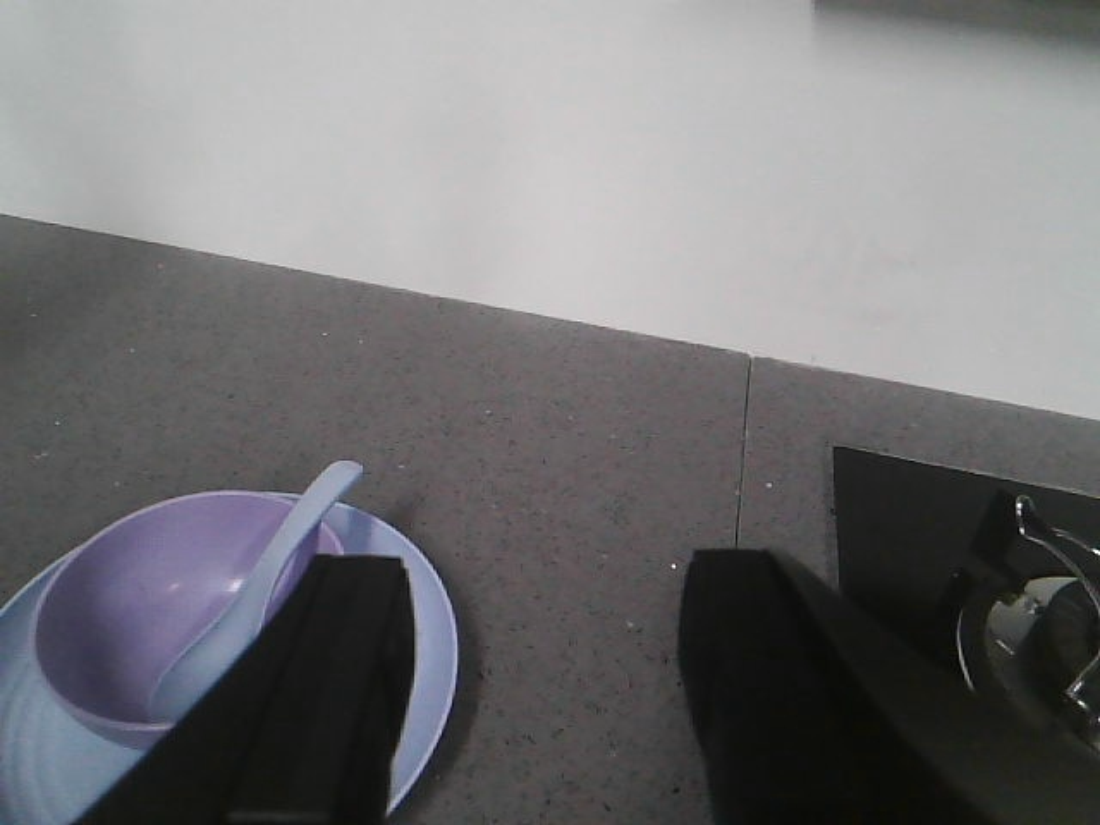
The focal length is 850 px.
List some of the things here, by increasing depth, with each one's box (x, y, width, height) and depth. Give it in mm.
1. light blue plate: [0, 504, 459, 321]; 368 mm
2. light blue spoon: [150, 461, 213, 259]; 409 mm
3. purple bowl: [31, 492, 311, 256]; 422 mm

